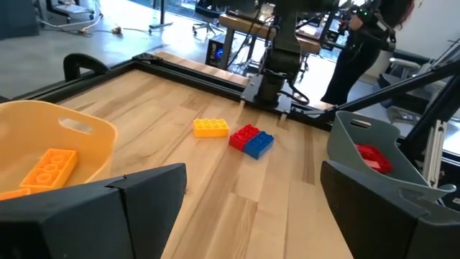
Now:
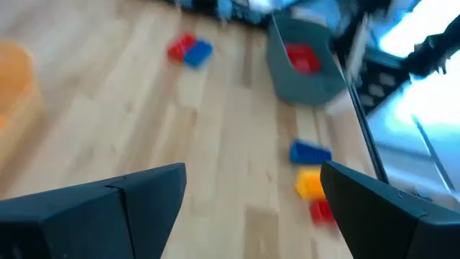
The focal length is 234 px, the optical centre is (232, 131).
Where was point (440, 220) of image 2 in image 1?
on the gripper
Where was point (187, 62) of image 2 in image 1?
[248, 151]
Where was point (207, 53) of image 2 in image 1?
[268, 143]
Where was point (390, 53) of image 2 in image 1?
out of view
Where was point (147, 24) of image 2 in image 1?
[213, 114]
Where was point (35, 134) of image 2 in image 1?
hidden
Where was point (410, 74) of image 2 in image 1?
out of view
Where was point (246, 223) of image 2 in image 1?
out of view
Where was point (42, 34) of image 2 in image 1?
[125, 117]
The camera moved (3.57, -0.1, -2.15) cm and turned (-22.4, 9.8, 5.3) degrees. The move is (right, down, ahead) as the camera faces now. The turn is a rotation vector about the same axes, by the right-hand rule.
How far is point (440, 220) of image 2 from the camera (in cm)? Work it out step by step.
In image 1: it moves with the camera, so can't triangulate
Depth ≈ 5.5 cm
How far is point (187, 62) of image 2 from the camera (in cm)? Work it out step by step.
In image 1: (248, 151)
Lens distortion: small
Corrected for the turn = (248, 151) rotated by (22.4, -9.8, -5.3) degrees = (205, 57)
Disparity in x = 205 - 187 = 18 px
Pixels from centre = 205 - 232 = -27 px
Depth = (focal length × move right - pixels from centre × move ahead) / disparity = (234 × 3.57 - (-27) × (-2.15)) / 18 = (835.38 - 58.05) / 18 = 777.33 / 18 = 43.2 cm
